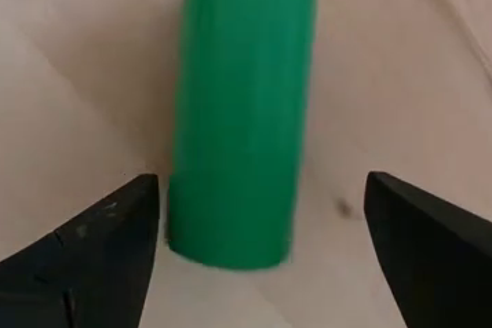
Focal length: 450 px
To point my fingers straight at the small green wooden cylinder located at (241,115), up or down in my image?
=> Direction: up.
